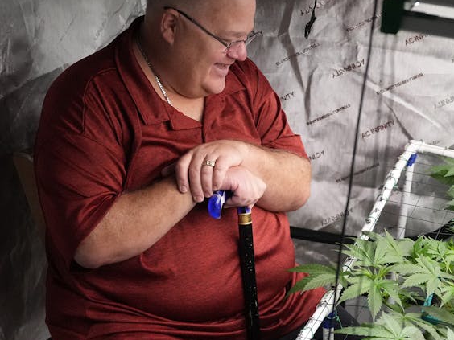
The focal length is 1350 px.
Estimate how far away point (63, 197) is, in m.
2.505
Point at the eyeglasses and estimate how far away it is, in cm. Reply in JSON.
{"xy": [216, 38], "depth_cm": 255.8}
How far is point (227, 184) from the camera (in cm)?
254.4
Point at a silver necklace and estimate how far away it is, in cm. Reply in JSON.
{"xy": [153, 72], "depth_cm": 262.2}
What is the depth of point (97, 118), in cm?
254.5
